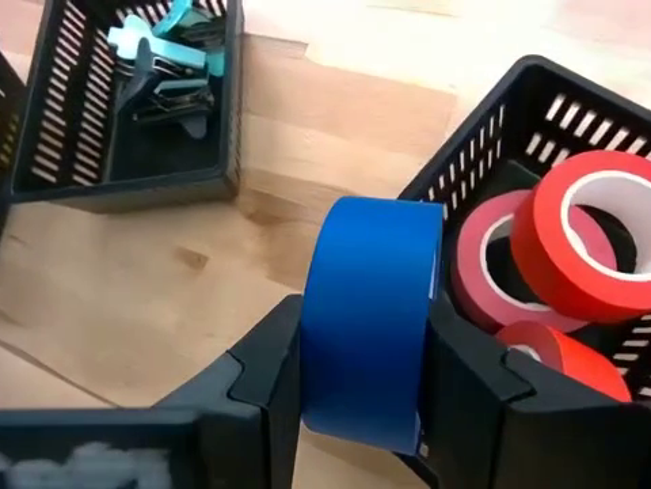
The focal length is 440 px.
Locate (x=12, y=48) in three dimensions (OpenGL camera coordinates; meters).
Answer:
(-0.229, 0.144, -0.319)

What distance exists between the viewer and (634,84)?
22.6cm

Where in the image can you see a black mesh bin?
[506, 101]

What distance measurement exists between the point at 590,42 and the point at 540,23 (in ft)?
0.09

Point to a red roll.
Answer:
(621,231)

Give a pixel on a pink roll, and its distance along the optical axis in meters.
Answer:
[499, 265], 0.192 meters

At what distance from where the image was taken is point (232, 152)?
8.14 inches

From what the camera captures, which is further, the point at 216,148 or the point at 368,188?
the point at 216,148

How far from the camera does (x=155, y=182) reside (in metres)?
0.20

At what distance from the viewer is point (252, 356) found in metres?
0.07

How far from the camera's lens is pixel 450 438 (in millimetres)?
77

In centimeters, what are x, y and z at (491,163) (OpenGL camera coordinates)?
(7.9, 3.9, -21.2)

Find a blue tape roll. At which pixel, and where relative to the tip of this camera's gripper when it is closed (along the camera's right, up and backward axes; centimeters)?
(370, 319), offset (-0.1, 0.4, 2.4)

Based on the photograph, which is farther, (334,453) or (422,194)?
(334,453)

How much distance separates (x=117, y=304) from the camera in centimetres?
23.8

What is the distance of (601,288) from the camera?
0.15m

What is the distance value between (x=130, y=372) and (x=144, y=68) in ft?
0.51

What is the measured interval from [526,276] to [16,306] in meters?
0.27

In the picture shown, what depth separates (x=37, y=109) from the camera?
226 mm

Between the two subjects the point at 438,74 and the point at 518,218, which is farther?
the point at 438,74

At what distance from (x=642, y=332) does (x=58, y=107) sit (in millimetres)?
303
